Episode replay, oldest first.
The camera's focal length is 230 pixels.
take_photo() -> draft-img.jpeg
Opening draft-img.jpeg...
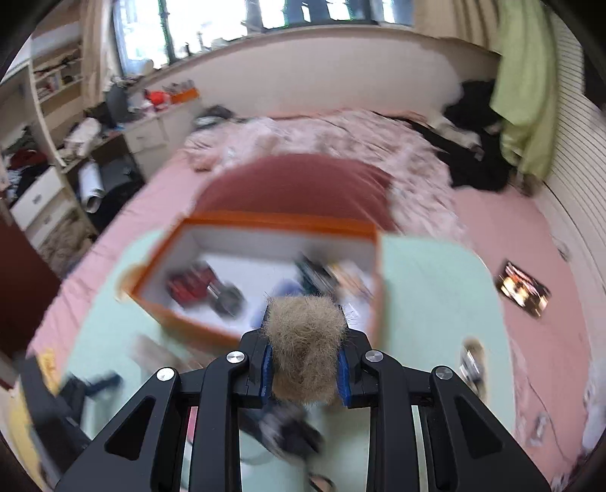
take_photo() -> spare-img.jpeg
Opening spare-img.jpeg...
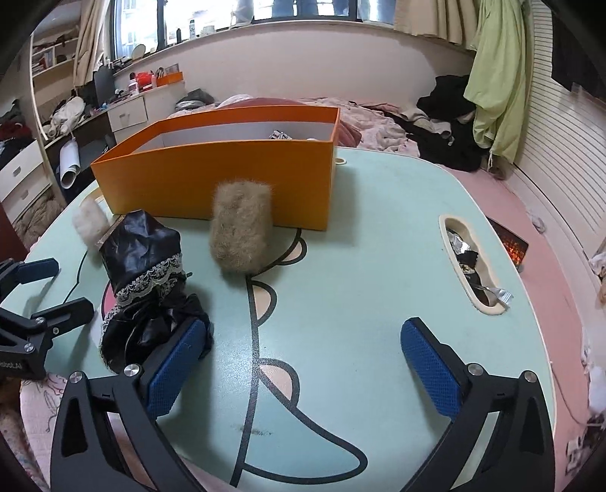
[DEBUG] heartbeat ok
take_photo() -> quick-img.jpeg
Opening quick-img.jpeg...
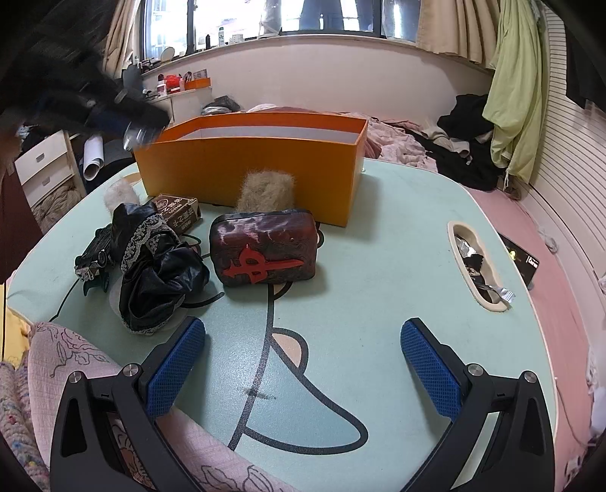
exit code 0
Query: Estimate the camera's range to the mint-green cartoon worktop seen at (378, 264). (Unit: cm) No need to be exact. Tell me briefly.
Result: Looks like 15 cm.
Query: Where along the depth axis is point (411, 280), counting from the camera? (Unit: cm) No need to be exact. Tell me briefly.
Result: About 14 cm.
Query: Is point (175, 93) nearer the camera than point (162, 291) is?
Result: no
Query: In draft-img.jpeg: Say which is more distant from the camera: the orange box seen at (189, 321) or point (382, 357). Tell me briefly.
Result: The orange box seen at (189, 321) sits farther back.
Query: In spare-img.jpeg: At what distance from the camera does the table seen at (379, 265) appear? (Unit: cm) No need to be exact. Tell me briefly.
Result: The depth is 15 cm.
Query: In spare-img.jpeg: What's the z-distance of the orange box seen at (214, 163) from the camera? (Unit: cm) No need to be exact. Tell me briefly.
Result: It's roughly 14 cm from the lens.
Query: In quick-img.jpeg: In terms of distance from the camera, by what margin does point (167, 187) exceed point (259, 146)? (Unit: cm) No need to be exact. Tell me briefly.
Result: By about 5 cm.
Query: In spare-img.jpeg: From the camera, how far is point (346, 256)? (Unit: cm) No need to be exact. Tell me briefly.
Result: Roughly 15 cm.
